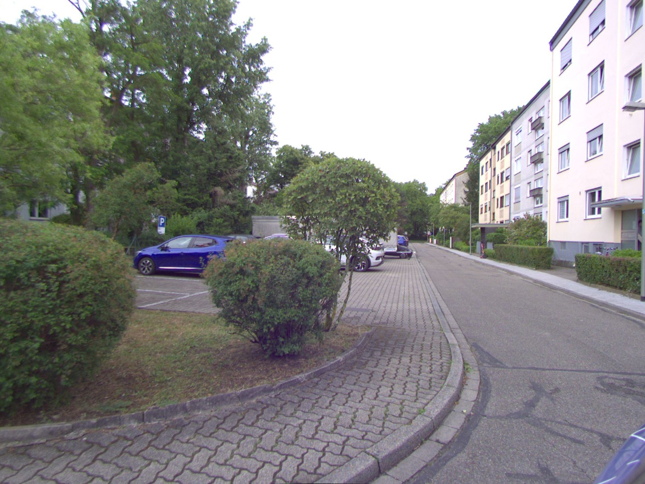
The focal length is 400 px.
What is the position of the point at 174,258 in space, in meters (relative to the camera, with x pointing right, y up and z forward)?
(-4.99, -0.55, 13.49)

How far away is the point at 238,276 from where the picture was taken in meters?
3.91

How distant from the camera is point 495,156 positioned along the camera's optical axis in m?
50.9

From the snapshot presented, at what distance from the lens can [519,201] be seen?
38.9 m

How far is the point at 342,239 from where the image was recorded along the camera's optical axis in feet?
22.0

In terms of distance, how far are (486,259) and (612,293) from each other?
1573 cm

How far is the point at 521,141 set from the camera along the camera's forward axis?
38.3m

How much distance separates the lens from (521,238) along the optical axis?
1011 inches

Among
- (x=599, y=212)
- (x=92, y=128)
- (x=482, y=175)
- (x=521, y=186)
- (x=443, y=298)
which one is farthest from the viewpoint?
(x=482, y=175)

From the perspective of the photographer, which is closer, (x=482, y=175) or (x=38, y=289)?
(x=38, y=289)

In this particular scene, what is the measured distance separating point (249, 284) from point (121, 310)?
14.5 feet

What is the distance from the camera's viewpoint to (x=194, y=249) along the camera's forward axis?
13362 mm

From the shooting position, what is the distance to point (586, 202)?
19.8 m

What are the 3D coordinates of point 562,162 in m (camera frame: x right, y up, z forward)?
(13.89, 4.43, 23.14)

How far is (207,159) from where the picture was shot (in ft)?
76.4

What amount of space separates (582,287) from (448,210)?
43075 mm

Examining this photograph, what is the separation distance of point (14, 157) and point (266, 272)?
18.3ft

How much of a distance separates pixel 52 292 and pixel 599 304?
416 inches

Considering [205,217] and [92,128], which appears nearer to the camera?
[92,128]

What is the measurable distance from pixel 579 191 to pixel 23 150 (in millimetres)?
22930

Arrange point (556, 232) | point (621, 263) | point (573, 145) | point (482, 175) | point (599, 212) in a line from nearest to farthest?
1. point (621, 263)
2. point (599, 212)
3. point (573, 145)
4. point (556, 232)
5. point (482, 175)

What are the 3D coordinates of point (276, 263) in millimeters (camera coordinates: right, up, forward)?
(-479, -220, 4144)
